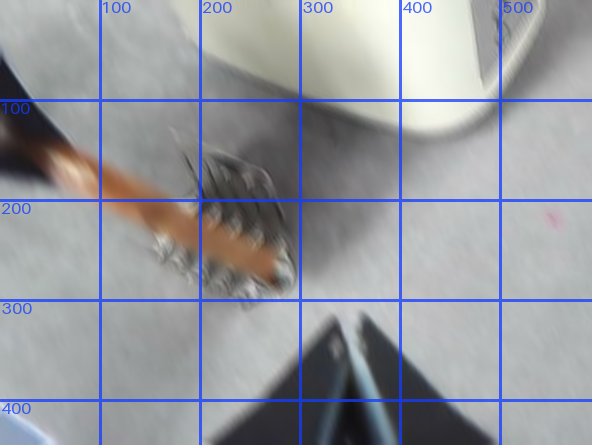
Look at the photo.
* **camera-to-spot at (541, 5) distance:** 0.454 m.
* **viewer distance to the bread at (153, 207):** 0.356 m.
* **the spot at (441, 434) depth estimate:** 0.089 m.
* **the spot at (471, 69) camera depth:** 0.410 m.
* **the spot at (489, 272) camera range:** 0.424 m.
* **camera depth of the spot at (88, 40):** 0.617 m.
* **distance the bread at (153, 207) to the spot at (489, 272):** 0.197 m.
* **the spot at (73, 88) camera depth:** 0.595 m.
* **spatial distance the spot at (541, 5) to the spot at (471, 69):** 0.087 m.
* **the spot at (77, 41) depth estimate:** 0.620 m.
